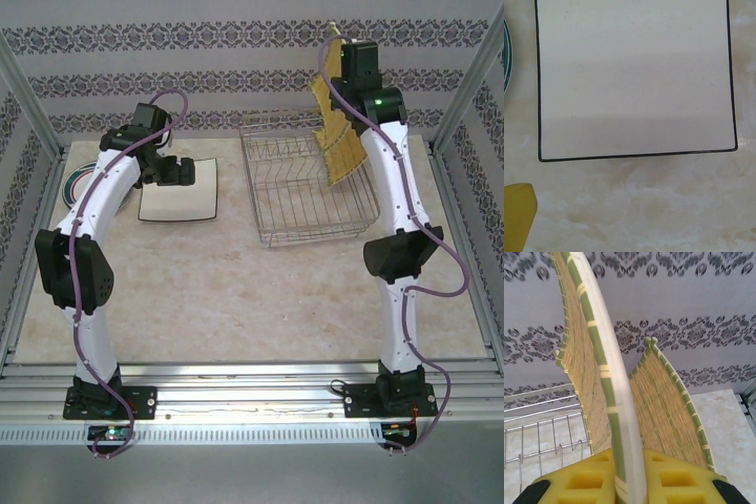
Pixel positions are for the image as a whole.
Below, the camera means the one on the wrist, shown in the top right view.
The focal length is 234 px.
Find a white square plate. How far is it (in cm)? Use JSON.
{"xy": [636, 63], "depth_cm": 27.4}
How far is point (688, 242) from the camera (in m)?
0.272
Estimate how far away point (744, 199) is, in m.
0.278
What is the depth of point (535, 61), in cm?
26.7
